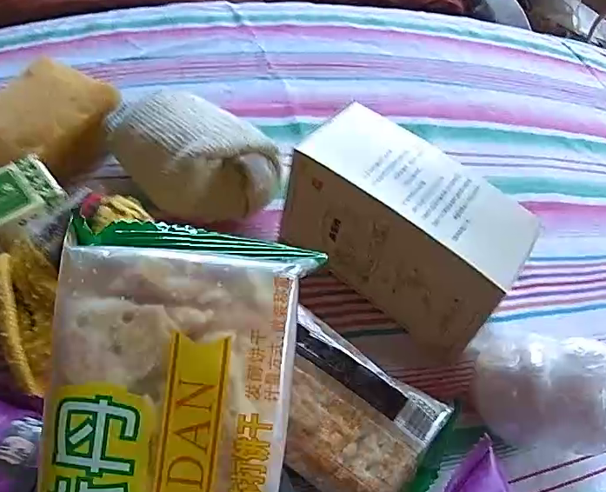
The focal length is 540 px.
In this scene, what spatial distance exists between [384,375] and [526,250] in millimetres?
75

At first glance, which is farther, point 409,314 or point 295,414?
point 409,314

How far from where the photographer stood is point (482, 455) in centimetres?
16.1

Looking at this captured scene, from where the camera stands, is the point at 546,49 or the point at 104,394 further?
the point at 546,49

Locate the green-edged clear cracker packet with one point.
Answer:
(163,471)

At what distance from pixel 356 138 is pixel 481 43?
28.4 cm

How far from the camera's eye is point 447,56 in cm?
39.3

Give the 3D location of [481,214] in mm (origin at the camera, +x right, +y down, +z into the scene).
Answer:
(70, -14, 202)

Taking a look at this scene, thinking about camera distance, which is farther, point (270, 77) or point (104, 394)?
point (270, 77)

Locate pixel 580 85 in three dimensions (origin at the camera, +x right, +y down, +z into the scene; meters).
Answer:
(0.259, -0.151, 0.426)

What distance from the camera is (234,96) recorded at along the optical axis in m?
0.308

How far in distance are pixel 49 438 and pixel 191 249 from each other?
48 mm

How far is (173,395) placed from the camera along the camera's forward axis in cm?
9.4

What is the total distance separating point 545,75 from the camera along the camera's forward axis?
0.418 metres

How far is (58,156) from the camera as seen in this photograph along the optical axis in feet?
0.749

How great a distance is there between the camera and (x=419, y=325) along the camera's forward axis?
0.216m

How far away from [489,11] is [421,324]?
1.636 ft

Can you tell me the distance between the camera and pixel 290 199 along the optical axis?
0.225 metres
